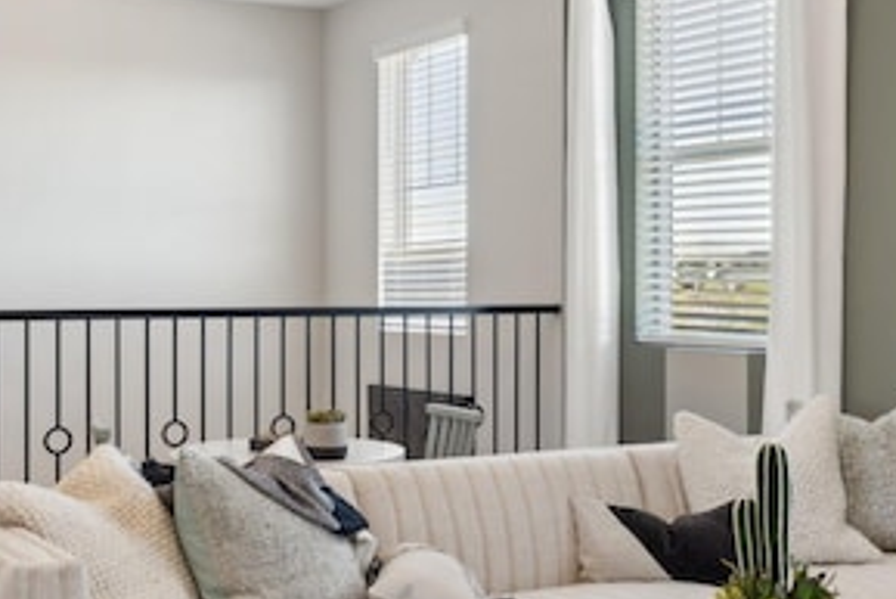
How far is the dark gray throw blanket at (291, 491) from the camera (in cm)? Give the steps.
Endpoints: (248, 459), (368, 530)
Real size: about 30.8 cm
Size in pixels = sqrt((368 - 248)^2 + (530 - 459)^2) = 139 px
Focal length: about 1410 px
Depth = focal length * real size / size in pixels = 1410 * 30.8 / 139 = 312.4 cm
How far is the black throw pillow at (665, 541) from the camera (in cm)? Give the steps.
Endpoints: (607, 507), (732, 505)
Real size: about 32.2 cm
Size in pixels = sqrt((732 - 607)^2 + (507 - 505)^2) = 125 px
Depth = focal length * real size / size in pixels = 1410 * 32.2 / 125 = 363.2 cm
